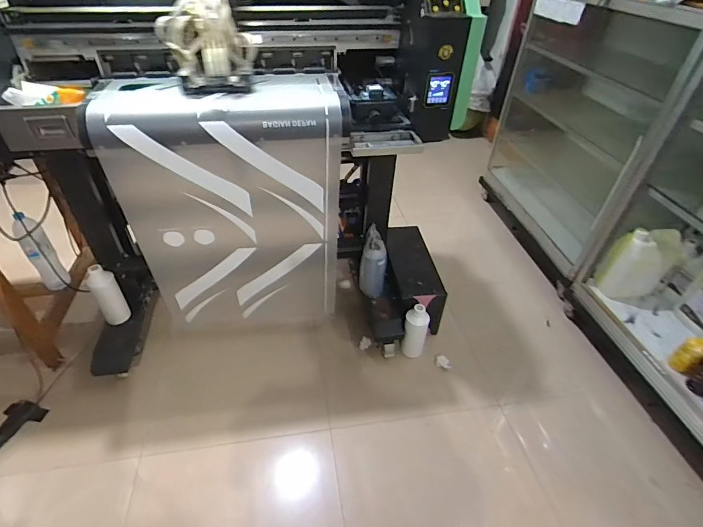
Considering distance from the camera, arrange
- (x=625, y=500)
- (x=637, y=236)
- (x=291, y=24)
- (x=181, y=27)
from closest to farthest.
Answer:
(x=181, y=27), (x=291, y=24), (x=625, y=500), (x=637, y=236)

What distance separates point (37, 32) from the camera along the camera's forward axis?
1.01 m

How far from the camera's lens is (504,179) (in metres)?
2.33

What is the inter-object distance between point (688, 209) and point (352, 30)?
3.853 feet

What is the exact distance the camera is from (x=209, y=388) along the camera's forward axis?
4.728ft

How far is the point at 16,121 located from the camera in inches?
35.81

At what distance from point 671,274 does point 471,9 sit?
4.479ft

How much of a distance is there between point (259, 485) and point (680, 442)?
4.782 ft

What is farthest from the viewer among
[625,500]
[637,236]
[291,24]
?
[637,236]

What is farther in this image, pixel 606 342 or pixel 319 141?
pixel 606 342

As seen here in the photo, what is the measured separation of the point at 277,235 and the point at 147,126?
454 millimetres

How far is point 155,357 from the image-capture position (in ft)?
4.92

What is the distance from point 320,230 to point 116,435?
0.95 meters

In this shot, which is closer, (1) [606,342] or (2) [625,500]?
(2) [625,500]

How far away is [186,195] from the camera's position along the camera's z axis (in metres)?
1.07

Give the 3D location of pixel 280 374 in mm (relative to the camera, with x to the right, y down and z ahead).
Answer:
(-281, 433, 1522)

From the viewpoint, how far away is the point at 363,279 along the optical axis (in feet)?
5.16

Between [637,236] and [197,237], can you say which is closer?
[197,237]

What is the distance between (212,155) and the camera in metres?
1.00

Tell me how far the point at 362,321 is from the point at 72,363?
3.695 feet

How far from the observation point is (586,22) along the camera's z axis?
2.11 meters

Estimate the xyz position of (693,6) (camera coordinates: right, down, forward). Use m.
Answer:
(1.163, -0.879, 1.395)

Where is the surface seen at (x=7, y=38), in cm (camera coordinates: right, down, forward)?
(-89.2, -58.4, 98.5)
